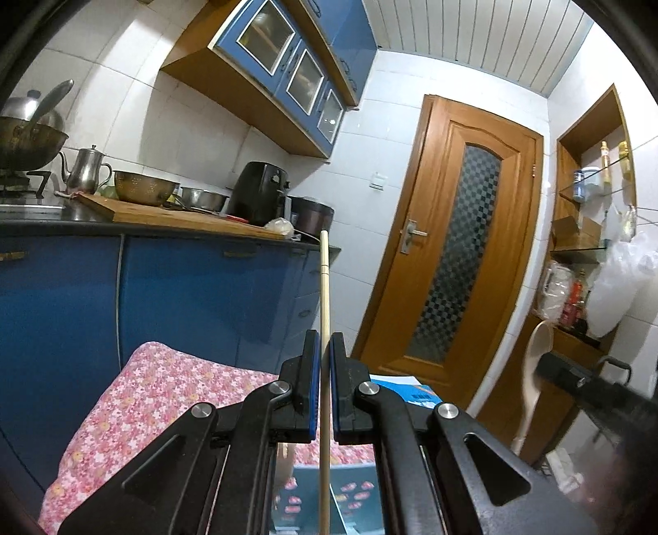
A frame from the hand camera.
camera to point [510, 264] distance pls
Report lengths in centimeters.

I'd estimate 116.8cm.

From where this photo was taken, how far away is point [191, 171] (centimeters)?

Point [191, 171] sits about 92.4cm away.

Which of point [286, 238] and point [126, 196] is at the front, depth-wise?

Point [126, 196] sits closer.

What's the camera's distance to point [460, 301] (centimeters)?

Close to 125.8cm.

